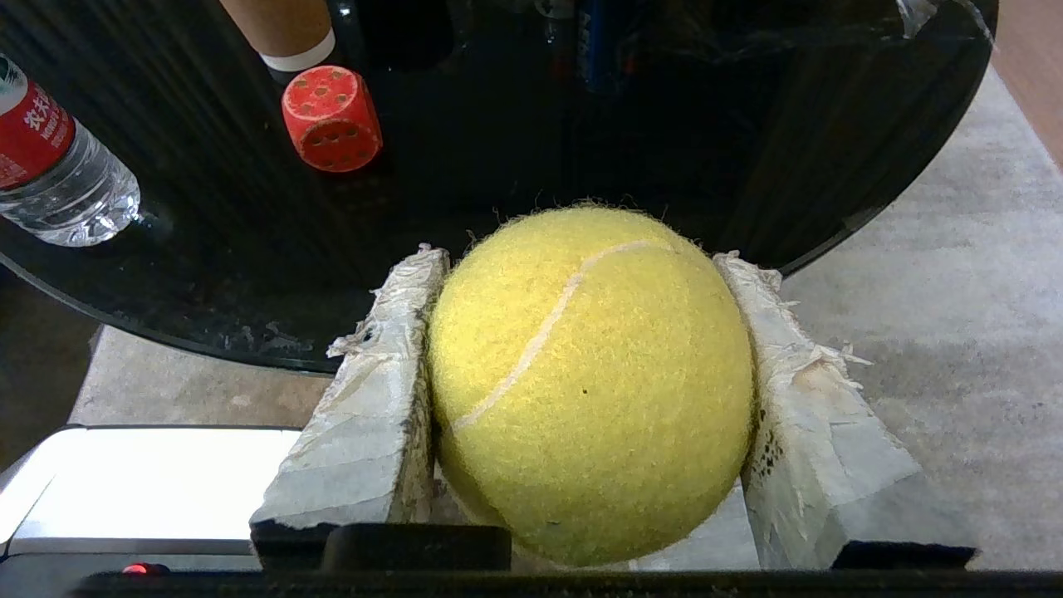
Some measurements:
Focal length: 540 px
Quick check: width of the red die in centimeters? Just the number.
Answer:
5.5
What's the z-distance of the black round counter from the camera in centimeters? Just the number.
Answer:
35.4
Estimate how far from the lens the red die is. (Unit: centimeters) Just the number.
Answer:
31.8
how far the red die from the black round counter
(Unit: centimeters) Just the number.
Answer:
26.6
